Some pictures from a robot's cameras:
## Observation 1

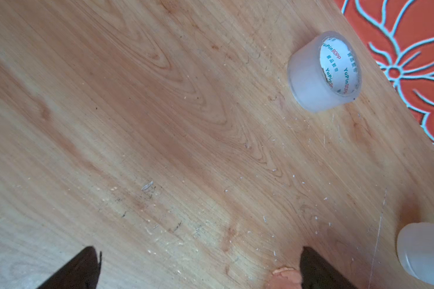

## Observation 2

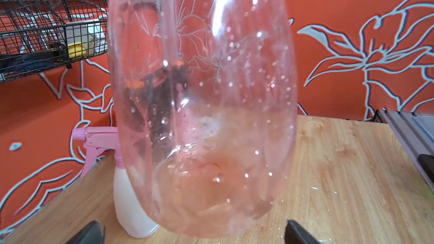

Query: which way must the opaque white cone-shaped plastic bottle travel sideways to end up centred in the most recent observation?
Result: Right
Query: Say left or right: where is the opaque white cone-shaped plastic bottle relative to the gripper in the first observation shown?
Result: Right
